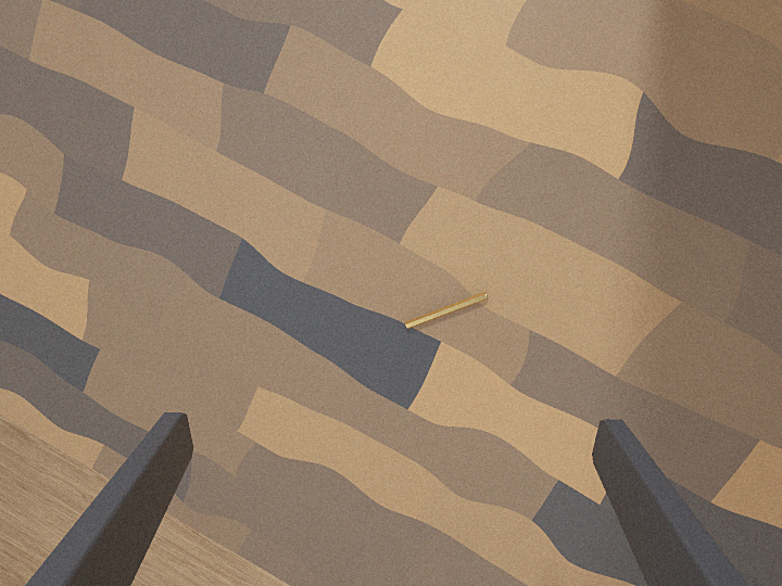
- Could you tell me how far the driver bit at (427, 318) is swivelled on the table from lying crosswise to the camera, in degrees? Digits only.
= 25
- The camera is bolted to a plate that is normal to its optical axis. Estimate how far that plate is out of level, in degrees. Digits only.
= 19
